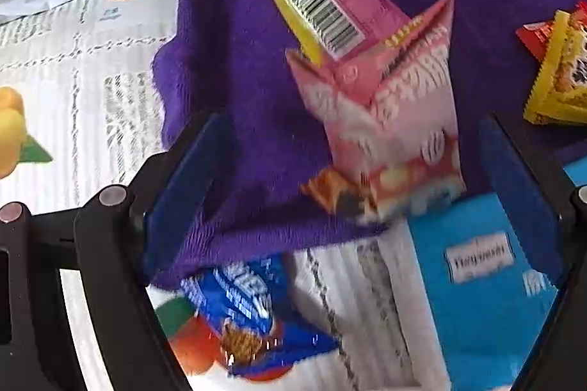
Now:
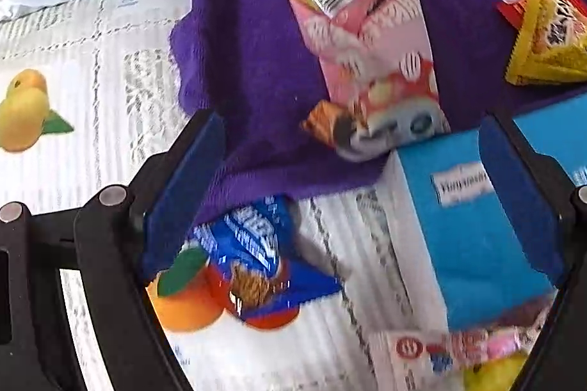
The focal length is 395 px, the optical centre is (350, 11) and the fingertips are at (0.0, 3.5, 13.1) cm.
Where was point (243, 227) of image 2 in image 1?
[234, 285]
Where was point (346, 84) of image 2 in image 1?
[353, 157]
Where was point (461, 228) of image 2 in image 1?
[474, 304]
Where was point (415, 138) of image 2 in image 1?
[430, 211]
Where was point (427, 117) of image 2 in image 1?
[446, 193]
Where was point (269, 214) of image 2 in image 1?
[262, 270]
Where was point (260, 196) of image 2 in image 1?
[252, 255]
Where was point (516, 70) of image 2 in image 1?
[535, 107]
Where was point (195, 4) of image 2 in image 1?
[181, 27]
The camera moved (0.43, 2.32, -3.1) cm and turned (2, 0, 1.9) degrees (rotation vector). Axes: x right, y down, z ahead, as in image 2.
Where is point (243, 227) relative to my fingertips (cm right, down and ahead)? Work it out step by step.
In image 1: (234, 285)
Lens distortion: too large to triangulate
Estimated depth ≈ 16.5 cm
Right of the camera ≈ -5.2 cm
Down from the camera ≈ 10.5 cm
Offset = (right, down, depth) − fingertips = (-5.2, 10.5, 16.5) − (0.0, 3.5, 13.1) = (-5.2, 7.0, 3.4) cm
Would closing now pinch that exact spot? no
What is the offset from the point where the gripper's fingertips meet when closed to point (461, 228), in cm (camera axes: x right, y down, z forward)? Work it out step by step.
In image 1: (474, 304)
Lens distortion: too large to triangulate
Estimated depth ≈ 13.8 cm
Right of the camera ≈ 4.5 cm
Down from the camera ≈ 8.8 cm
Offset = (right, down, depth) − fingertips = (4.5, 8.8, 13.8) − (0.0, 3.5, 13.1) = (4.5, 5.3, 0.7) cm
Would closing now pinch that exact spot? no
